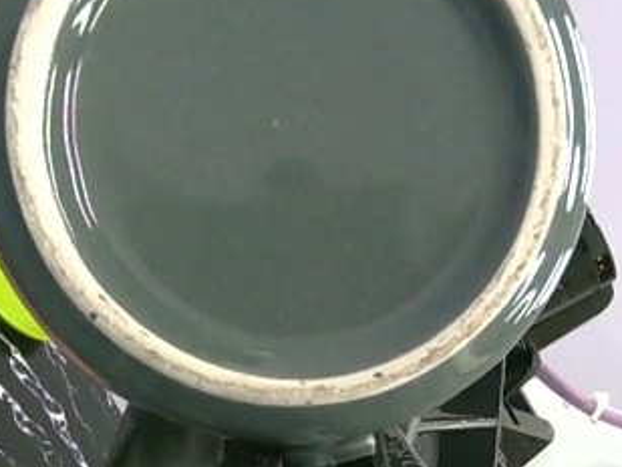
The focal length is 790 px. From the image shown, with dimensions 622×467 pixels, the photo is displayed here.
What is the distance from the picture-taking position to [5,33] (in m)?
0.113

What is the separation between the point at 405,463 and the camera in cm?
10.9

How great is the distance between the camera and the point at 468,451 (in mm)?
228

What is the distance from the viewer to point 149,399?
0.110 meters

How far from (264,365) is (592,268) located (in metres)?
0.218

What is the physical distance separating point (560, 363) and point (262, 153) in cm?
78.6

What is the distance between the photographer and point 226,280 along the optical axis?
0.117 metres

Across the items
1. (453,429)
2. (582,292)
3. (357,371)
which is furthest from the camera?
(582,292)

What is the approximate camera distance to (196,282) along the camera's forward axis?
0.116 metres

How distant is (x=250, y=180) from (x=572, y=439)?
0.331m

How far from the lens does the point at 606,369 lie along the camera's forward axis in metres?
0.826

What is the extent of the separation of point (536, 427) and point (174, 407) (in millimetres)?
290

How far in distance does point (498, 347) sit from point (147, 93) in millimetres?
63

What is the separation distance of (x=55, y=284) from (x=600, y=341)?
804mm

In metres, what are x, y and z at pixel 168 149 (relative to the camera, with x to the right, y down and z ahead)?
(-0.020, -0.012, 0.116)

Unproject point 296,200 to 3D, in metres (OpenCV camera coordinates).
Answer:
(-0.002, -0.005, 0.117)

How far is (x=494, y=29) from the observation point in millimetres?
116

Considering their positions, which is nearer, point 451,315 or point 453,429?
point 451,315

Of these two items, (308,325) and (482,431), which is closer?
(308,325)

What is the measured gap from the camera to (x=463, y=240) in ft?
0.383

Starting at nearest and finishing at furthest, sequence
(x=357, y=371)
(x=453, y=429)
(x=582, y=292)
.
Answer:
(x=357, y=371)
(x=453, y=429)
(x=582, y=292)

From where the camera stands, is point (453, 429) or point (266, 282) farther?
point (453, 429)

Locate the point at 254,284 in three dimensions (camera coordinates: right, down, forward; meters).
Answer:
(-0.008, 0.008, 0.117)
